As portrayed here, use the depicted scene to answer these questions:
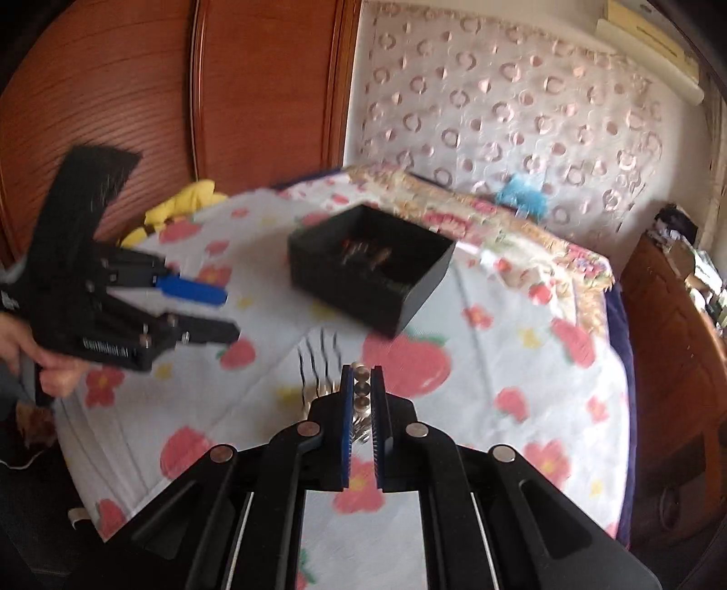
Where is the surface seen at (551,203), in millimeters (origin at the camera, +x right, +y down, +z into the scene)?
(1335, -726, 1544)

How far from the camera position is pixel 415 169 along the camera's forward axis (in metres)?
1.979

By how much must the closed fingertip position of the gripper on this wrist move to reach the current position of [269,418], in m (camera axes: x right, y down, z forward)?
(-0.068, 0.045, 0.054)

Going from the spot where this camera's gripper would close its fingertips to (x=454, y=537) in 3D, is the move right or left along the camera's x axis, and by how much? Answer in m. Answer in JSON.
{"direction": "right", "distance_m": 0.016}

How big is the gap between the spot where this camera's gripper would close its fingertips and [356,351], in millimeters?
108

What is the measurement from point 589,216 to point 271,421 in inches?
84.77

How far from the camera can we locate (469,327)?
27.1 centimetres

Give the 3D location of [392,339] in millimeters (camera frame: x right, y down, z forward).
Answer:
(27, 30, 247)

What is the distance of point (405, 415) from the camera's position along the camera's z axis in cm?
8.2

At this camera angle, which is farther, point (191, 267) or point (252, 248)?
point (252, 248)

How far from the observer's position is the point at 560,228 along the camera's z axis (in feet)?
5.146

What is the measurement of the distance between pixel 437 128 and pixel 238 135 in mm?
1497

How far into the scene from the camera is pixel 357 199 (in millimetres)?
1068

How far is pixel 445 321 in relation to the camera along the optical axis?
27.4 cm

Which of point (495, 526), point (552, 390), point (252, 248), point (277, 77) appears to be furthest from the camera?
point (277, 77)

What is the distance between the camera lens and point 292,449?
0.212 feet

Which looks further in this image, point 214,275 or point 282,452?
point 214,275

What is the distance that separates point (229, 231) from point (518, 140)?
6.393 ft

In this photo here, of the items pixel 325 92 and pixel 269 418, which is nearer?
pixel 269 418

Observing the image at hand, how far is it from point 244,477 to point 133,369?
97 mm

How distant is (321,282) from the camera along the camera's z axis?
0.260 meters

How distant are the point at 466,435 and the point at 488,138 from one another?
202.1 cm

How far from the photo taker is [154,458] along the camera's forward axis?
0.140 m

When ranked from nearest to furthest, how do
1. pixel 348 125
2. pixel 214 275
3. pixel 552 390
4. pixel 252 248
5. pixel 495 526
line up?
pixel 495 526 < pixel 552 390 < pixel 214 275 < pixel 252 248 < pixel 348 125

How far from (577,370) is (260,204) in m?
0.521

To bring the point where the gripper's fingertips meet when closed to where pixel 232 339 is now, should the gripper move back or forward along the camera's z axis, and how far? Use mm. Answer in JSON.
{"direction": "forward", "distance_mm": 41}

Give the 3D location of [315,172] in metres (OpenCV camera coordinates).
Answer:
(-0.231, -0.655, 1.242)
